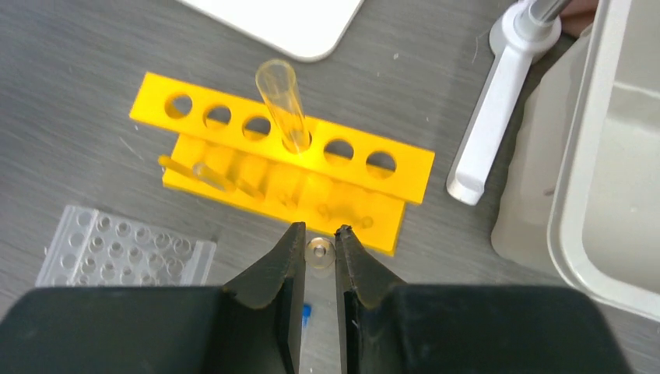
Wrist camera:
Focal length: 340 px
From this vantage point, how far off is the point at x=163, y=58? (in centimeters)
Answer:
Close to 36.2 cm.
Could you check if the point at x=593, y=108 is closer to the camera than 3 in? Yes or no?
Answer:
no
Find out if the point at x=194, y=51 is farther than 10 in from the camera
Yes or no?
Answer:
yes
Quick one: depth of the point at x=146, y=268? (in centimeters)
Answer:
29.5 cm, roughly.
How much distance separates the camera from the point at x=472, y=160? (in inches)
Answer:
Depth: 12.2 in.
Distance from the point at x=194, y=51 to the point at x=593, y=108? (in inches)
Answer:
I'd say 14.1 in.
